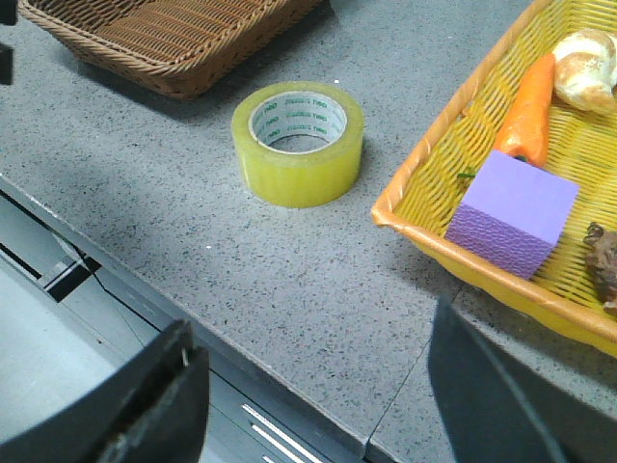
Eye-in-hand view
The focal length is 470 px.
Query: Need to align with the carrot at (525, 116): what's my horizontal and vertical correction? Roughly is fine. Spell it out.
Result: right: seventeen centimetres and up: one centimetre
Query: Tell me whether the jaws would still fall short of the carrot at (525, 116) once pushed 50 centimetres along their axis. (yes/no)
Result: no
